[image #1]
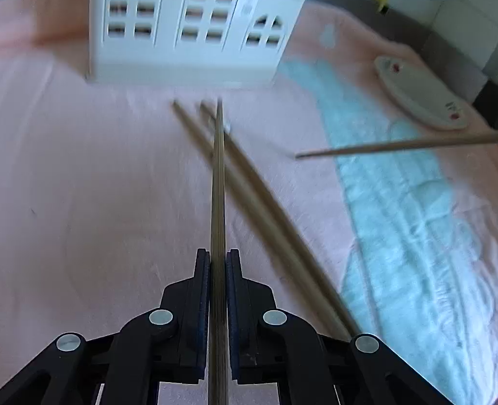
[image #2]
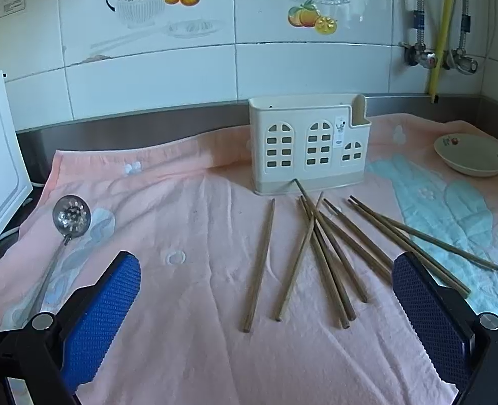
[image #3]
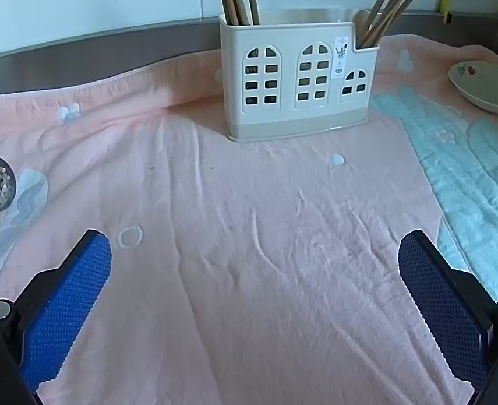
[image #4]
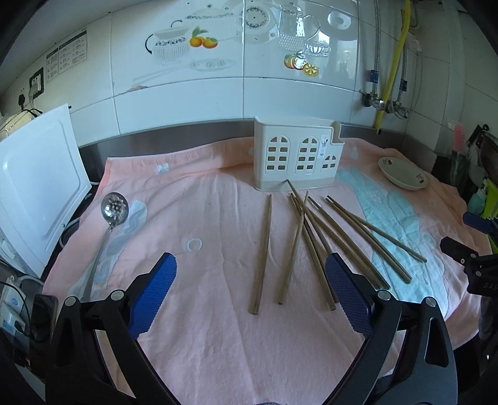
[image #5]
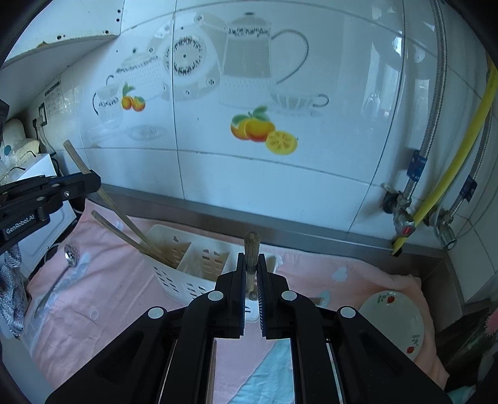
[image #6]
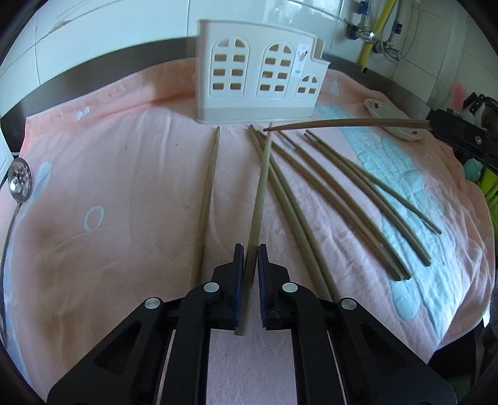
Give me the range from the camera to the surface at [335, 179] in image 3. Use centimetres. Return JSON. {"estimate_cm": 37.6}
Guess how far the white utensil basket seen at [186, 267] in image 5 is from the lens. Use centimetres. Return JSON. {"estimate_cm": 26.3}
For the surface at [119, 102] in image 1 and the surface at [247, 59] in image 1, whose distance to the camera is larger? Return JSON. {"estimate": "surface at [247, 59] in image 1"}
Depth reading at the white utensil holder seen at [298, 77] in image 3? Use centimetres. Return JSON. {"estimate_cm": 38.5}
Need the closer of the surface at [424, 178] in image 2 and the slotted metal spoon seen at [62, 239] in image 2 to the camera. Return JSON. {"estimate": "slotted metal spoon seen at [62, 239] in image 2"}
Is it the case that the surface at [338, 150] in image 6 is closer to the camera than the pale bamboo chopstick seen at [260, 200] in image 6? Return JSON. {"estimate": false}
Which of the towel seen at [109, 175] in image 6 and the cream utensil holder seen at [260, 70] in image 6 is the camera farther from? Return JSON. {"estimate": "cream utensil holder"}
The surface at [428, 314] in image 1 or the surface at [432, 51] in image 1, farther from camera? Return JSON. {"estimate": "surface at [432, 51] in image 1"}
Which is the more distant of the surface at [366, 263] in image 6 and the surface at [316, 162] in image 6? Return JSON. {"estimate": "surface at [316, 162] in image 6"}
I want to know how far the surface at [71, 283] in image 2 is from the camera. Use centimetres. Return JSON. {"estimate_cm": 32.6}
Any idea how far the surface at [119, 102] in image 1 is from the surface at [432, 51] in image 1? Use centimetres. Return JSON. {"estimate_cm": 62.6}
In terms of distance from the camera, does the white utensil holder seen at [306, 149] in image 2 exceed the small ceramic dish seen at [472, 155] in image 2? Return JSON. {"estimate": false}
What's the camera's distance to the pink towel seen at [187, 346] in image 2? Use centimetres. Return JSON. {"estimate_cm": 27.5}
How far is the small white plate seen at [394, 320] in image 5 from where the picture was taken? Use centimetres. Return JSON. {"estimate_cm": 26.6}
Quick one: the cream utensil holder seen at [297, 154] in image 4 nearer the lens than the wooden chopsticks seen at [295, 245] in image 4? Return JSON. {"estimate": false}
